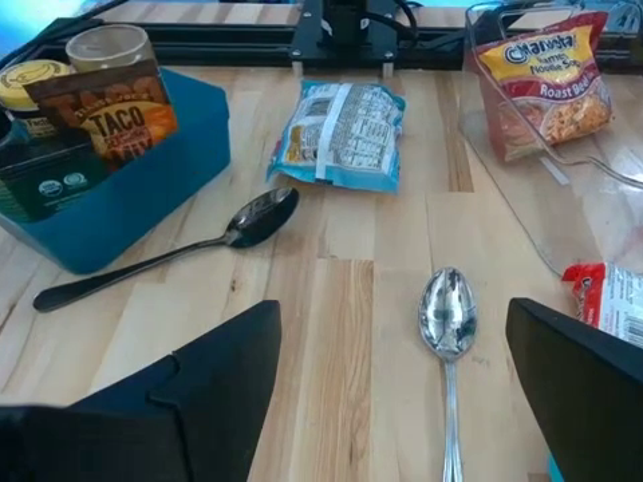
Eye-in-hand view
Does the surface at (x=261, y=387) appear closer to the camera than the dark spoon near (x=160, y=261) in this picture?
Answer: Yes
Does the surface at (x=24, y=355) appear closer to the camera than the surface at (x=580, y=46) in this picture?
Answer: Yes
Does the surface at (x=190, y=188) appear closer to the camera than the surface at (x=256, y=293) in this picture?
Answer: No
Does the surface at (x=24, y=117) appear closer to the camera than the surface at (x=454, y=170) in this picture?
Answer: Yes
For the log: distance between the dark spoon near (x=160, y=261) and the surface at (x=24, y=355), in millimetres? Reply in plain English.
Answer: The distance is about 103 mm.
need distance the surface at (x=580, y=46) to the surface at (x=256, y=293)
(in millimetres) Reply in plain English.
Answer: It comes to 375 mm.
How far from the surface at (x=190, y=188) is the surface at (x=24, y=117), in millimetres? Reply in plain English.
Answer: roughly 122 mm
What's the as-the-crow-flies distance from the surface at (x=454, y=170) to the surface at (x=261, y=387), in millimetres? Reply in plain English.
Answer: Straight line: 347 mm.
